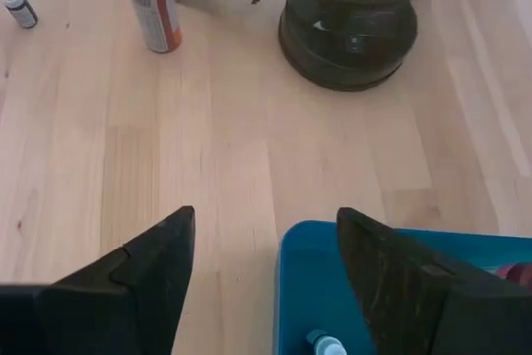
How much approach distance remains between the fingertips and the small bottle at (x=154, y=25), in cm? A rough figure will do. about 21 centimeters
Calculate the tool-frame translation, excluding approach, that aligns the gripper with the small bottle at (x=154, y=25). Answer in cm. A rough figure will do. left by 8 centimeters, up by 8 centimeters
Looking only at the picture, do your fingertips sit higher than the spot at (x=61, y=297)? yes
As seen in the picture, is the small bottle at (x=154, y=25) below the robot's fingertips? no
